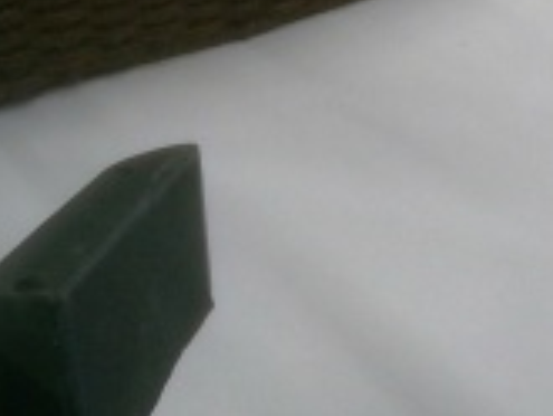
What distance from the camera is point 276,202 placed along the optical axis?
1.081 feet

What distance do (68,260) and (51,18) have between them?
0.334m

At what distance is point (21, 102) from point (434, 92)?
0.214 meters

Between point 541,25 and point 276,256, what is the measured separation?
10.15 inches

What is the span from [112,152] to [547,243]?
20.5cm

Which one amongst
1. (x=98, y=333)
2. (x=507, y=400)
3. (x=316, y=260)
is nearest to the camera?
(x=98, y=333)

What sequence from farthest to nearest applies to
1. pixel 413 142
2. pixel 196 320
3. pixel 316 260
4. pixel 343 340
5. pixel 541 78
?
1. pixel 541 78
2. pixel 413 142
3. pixel 316 260
4. pixel 343 340
5. pixel 196 320

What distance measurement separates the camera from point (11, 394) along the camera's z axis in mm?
74

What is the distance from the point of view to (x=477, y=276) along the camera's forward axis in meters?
0.287

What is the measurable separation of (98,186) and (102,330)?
20 mm

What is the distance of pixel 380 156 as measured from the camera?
1.148ft

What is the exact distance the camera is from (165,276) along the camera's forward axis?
0.090 m

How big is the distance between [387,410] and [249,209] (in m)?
0.115

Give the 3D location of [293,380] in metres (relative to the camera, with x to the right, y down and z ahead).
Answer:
(0.007, 0.058, 0.259)

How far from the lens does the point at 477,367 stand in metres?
0.255

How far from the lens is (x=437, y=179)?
334 mm

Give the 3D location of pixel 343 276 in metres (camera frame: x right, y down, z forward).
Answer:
(0.027, 0.027, 0.293)

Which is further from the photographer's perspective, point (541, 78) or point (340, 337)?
point (541, 78)

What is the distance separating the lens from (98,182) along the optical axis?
0.298 ft

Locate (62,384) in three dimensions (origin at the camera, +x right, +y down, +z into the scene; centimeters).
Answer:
(-1.9, 1.6, 7.2)

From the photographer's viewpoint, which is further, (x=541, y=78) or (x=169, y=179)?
(x=541, y=78)

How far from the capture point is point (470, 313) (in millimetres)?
273

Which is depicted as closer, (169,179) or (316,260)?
(169,179)
